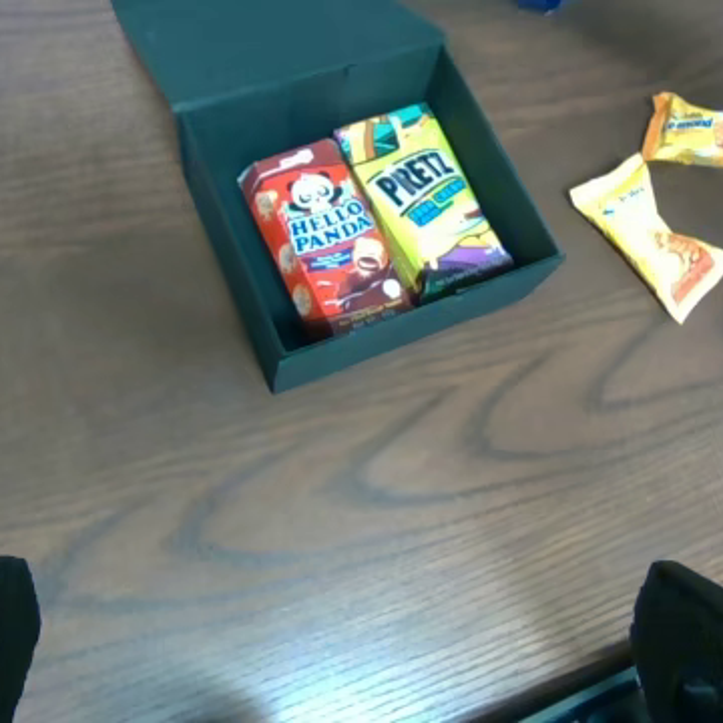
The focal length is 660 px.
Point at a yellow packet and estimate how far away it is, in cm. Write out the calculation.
Position in the image: (679, 264)
Endpoints: (605, 177), (706, 292)
Apparent span = √((706 - 605)² + (292 - 177)²) = 153 px
Actual span ≈ 11.8 cm
Distance = focal length · actual span / apparent span = 660 · 11.8 / 153 = 50.9 cm
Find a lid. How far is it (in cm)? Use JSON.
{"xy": [219, 47], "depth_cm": 45.5}
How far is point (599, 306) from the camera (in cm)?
50.0
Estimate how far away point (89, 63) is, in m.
0.511
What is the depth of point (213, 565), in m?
0.413
